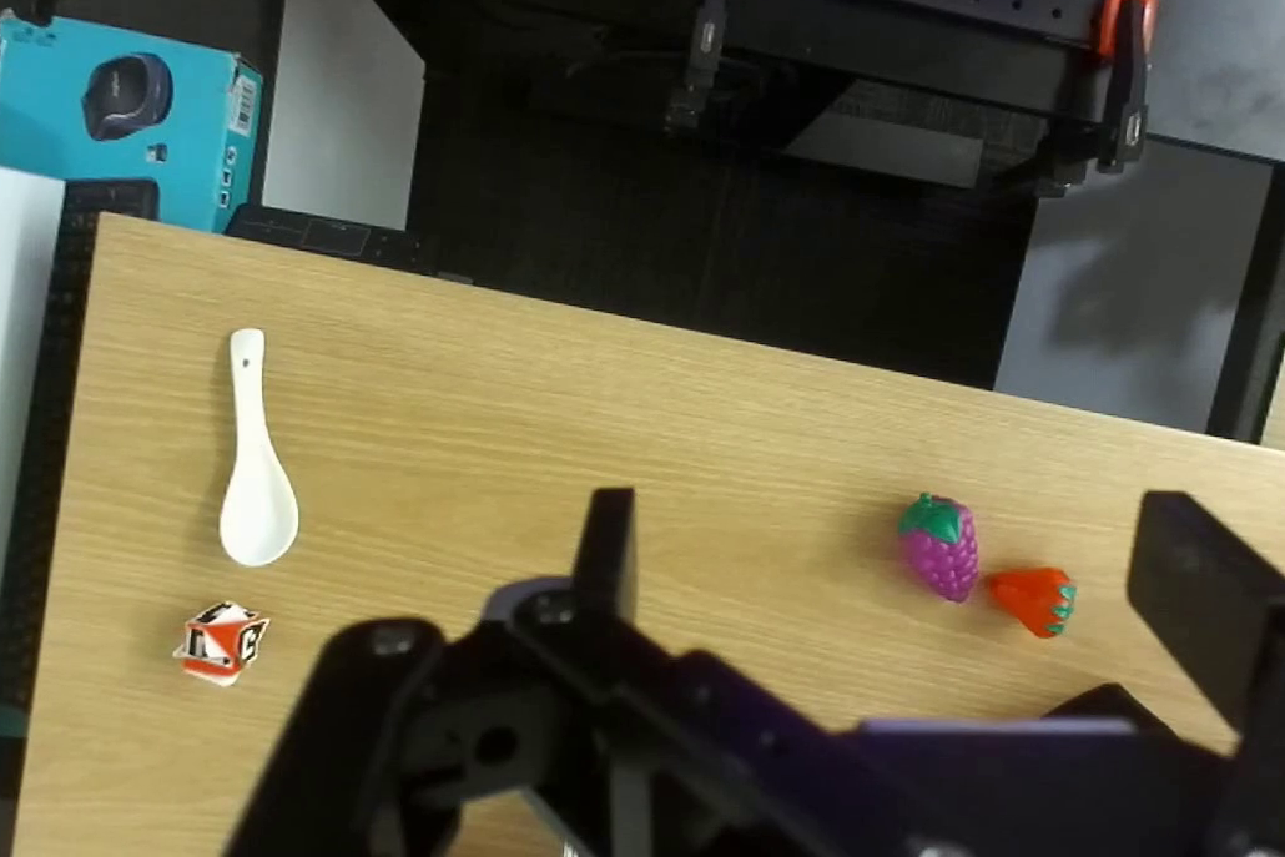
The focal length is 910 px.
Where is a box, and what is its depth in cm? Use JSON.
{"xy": [124, 104], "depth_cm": 64.0}
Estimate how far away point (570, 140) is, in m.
1.274
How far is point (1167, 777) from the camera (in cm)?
8.9
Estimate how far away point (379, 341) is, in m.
0.554
